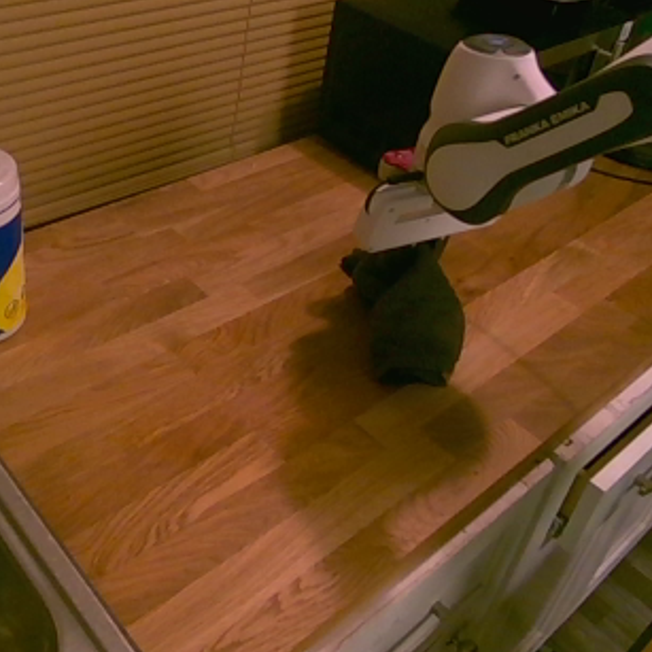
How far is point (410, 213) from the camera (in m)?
0.948
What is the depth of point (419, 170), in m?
0.931
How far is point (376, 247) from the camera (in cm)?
95.7
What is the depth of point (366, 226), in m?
0.948
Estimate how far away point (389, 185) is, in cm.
91.8
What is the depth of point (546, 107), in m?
0.700
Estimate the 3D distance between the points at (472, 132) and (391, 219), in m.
0.193
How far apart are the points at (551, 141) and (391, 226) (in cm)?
26.5
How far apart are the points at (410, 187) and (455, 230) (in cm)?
10.4
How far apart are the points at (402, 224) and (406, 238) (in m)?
0.029
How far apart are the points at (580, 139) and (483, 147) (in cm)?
8.9
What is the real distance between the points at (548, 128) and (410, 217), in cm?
27.0
